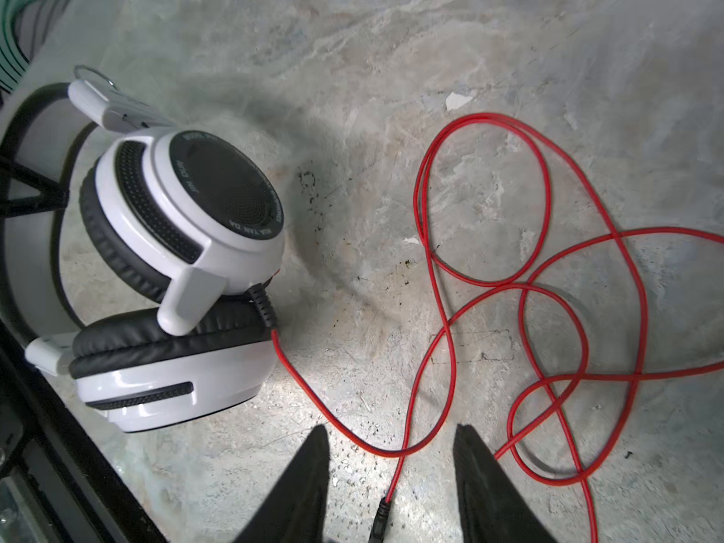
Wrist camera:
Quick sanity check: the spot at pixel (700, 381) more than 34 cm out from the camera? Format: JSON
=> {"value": false}
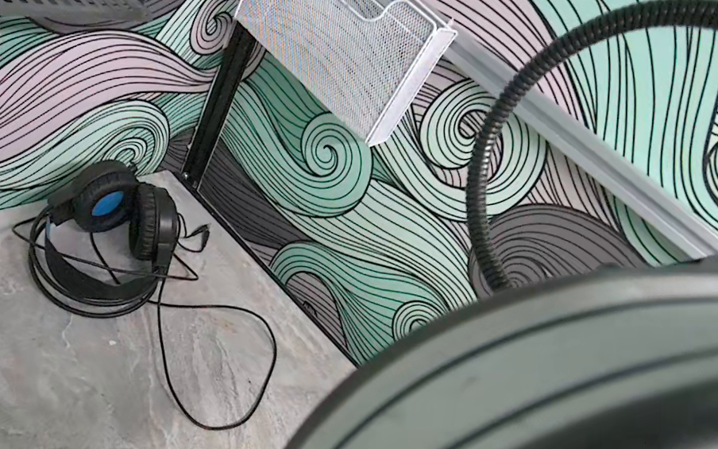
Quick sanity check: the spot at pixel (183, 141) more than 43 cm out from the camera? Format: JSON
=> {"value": true}
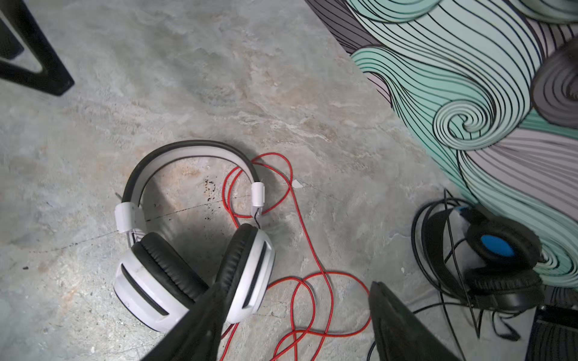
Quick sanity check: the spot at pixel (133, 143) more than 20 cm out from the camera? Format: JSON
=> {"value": true}
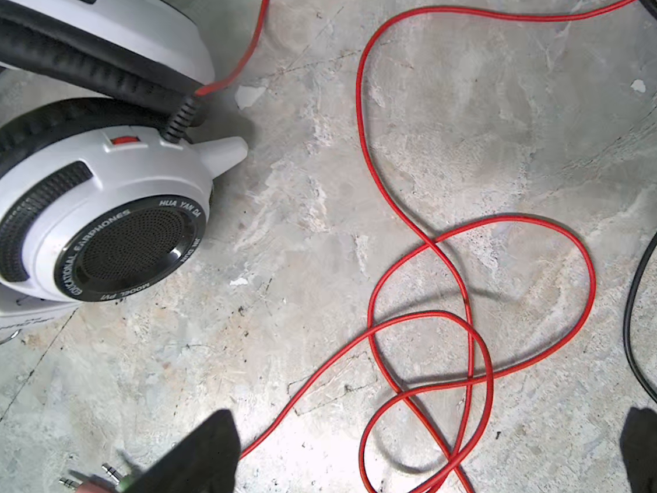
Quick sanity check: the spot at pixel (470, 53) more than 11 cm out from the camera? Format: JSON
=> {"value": true}
